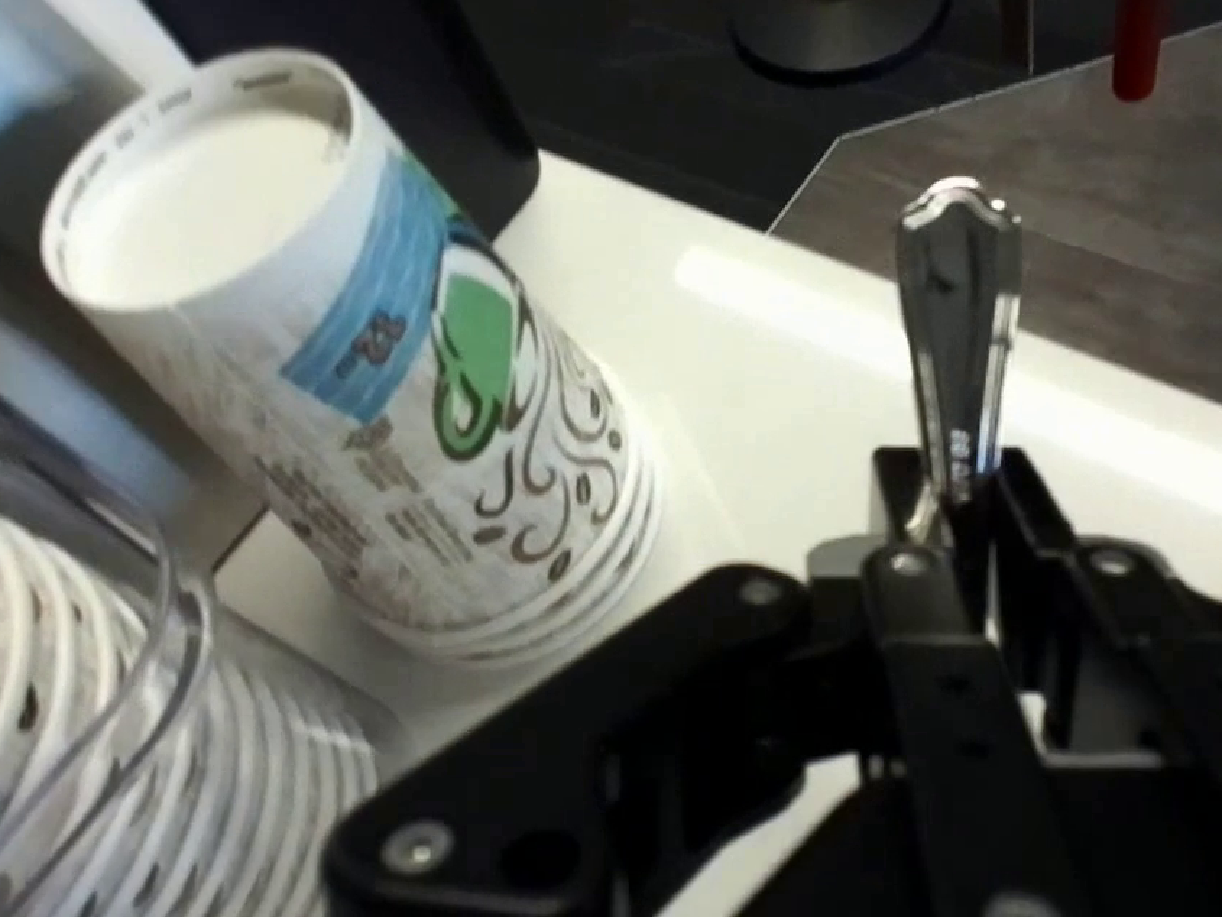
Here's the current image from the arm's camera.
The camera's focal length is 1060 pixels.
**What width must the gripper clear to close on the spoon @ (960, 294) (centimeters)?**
1.6 centimetres

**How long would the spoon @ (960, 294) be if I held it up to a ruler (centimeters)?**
5.1 centimetres

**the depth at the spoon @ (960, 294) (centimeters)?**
16.2 centimetres

